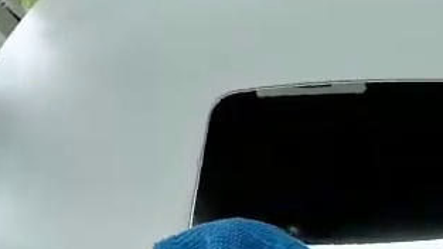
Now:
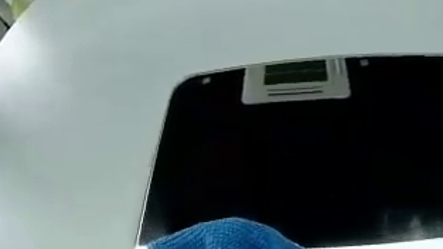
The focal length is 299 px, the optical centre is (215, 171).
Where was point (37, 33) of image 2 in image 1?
[47, 30]
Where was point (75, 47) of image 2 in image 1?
[87, 47]
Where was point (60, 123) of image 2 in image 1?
[72, 133]
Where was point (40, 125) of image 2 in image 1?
[51, 133]
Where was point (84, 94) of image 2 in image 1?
[98, 101]
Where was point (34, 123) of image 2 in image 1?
[45, 131]
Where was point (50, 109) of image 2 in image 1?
[61, 116]
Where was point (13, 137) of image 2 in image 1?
[23, 145]
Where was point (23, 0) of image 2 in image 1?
out of view
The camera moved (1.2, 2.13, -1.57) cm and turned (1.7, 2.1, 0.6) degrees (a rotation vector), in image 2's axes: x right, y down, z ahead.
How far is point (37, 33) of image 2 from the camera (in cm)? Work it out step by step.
Match in image 1: (47, 30)
Lens distortion: too large to triangulate
Estimated depth ~ 46.6 cm
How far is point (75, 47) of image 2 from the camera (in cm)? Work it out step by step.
Match in image 1: (87, 47)
Lens distortion: too large to triangulate
Estimated depth ~ 33.9 cm
